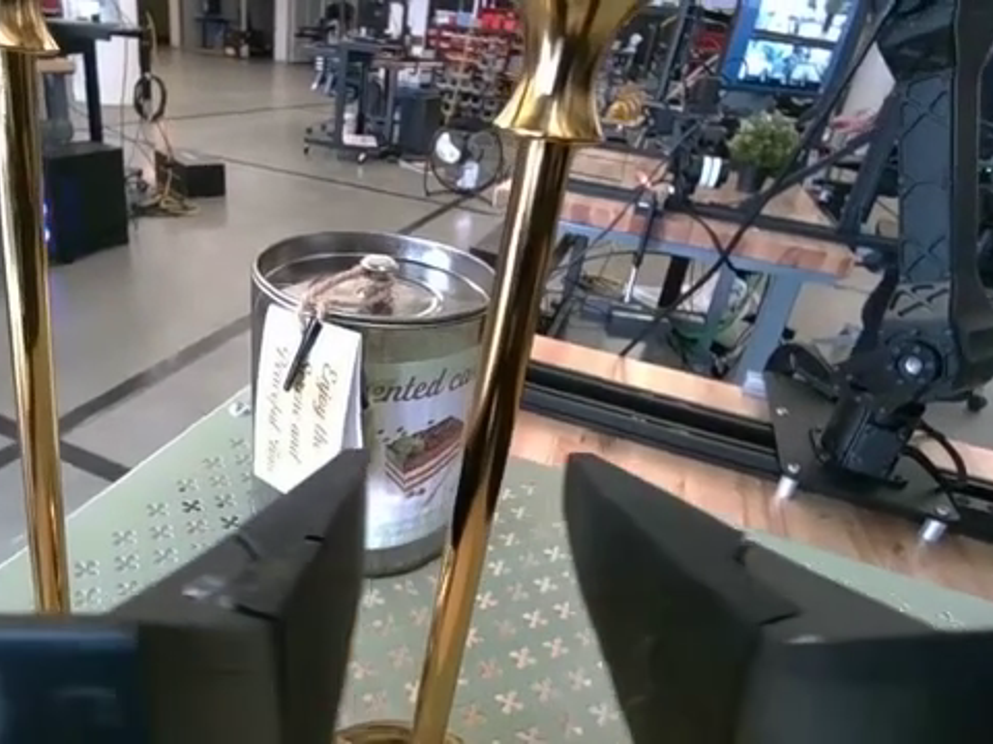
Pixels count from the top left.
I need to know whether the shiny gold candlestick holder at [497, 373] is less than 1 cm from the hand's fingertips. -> No
